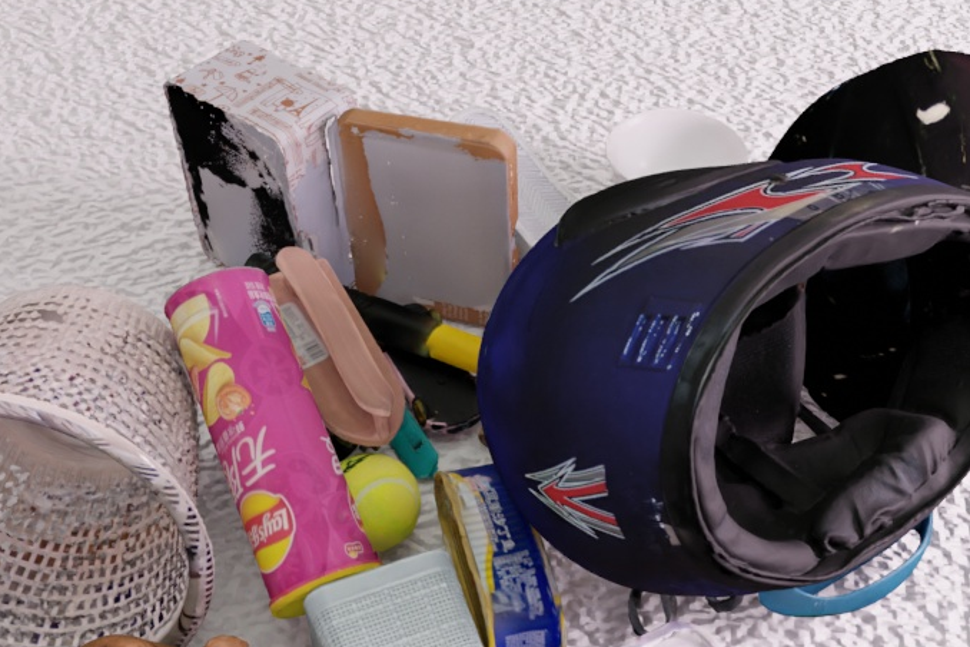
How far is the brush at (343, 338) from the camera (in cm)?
86.9
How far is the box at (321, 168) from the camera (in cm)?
98.2
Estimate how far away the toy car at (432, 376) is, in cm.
96.4
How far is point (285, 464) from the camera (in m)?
0.776
